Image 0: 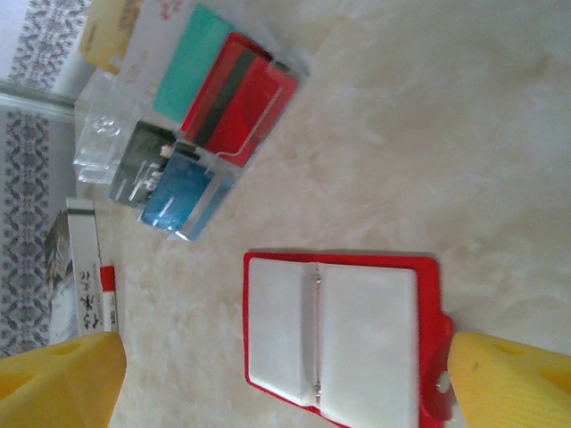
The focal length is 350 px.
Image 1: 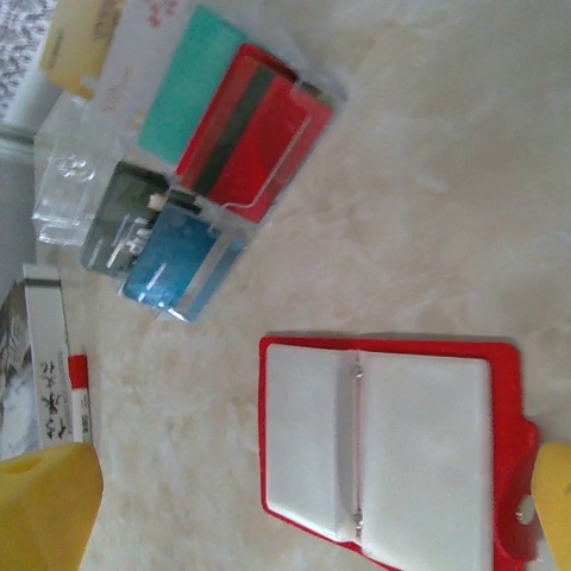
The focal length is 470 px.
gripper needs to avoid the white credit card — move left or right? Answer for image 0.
Right.
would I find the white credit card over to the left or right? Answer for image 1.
Left.
